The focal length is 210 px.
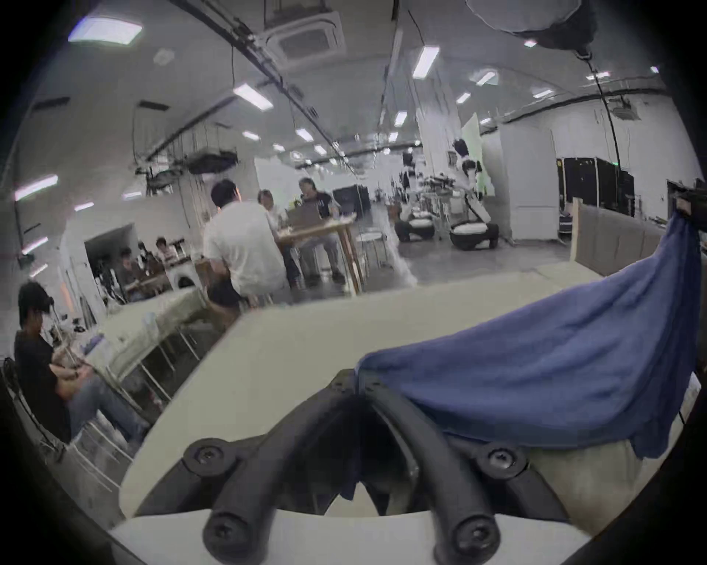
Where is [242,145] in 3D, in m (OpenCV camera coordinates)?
(-3.857, -4.773, 5.595)

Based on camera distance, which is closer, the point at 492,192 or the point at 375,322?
the point at 375,322

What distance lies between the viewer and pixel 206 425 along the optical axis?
0.414 meters

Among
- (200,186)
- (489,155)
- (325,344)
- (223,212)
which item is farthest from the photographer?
(200,186)

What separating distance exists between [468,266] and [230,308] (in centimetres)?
244.6

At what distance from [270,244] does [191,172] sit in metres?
6.130

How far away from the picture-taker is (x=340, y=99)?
5145 millimetres

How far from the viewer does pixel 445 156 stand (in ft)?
14.726

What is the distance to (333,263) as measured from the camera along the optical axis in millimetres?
2550

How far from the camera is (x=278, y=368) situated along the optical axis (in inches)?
24.81

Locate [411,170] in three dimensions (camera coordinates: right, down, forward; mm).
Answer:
(942, -1848, 3051)

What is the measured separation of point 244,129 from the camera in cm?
530.5

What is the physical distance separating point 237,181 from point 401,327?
7.242m

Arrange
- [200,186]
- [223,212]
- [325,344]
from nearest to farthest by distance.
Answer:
[325,344], [223,212], [200,186]

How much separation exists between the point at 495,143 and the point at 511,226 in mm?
1283

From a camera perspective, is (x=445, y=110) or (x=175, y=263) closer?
(x=175, y=263)

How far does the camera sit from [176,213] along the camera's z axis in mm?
5076

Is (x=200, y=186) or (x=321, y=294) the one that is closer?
(x=321, y=294)

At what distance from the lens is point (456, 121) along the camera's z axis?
13.146 feet

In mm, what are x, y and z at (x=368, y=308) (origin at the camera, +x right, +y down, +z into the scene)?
(61, 107, 882)

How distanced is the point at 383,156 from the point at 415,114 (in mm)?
1895

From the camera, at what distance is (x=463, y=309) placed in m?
0.723

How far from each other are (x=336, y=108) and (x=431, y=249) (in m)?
6.260
